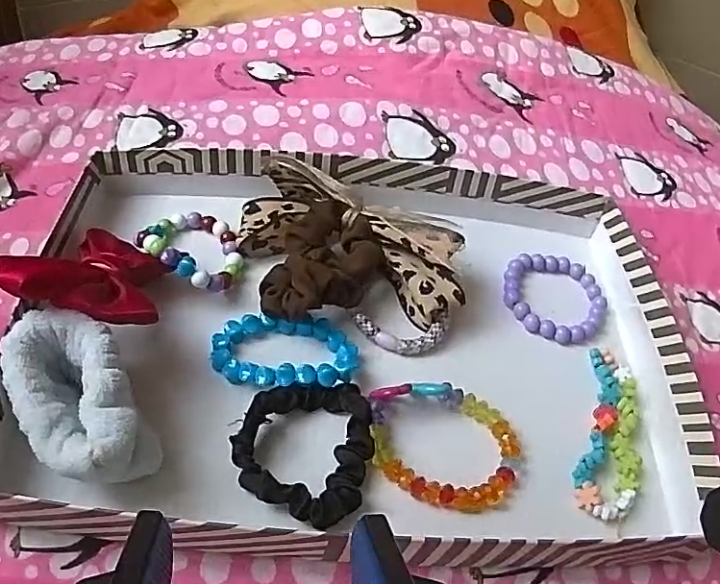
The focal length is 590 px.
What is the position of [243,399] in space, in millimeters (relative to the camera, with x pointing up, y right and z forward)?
(-49, -53, 264)

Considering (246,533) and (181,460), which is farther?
(181,460)

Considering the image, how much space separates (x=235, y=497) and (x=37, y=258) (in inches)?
5.28

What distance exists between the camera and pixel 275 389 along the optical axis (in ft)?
0.84

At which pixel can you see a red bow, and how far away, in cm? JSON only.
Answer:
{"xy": [78, 277], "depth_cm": 23.7}

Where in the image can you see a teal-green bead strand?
(611, 436)

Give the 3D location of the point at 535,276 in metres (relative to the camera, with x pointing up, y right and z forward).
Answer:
(0.012, 0.108, 0.354)

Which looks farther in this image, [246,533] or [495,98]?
[495,98]

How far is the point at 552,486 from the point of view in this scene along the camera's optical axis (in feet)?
0.84

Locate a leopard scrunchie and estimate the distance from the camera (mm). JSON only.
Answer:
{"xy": [343, 249], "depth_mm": 318}

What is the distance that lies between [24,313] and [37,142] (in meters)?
0.22

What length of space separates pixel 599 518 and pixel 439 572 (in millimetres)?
86

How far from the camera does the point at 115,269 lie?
0.26m

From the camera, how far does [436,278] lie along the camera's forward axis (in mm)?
306

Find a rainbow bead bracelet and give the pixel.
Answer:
(444, 446)

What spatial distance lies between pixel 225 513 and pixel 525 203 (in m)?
0.26

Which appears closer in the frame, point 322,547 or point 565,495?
point 322,547

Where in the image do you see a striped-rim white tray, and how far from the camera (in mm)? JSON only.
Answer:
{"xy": [660, 321], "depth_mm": 303}

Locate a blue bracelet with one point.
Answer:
[283, 352]

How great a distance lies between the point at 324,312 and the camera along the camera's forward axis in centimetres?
30.7

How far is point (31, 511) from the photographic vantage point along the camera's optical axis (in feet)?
0.61

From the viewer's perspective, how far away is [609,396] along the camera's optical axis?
289mm

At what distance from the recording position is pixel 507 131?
44.5cm
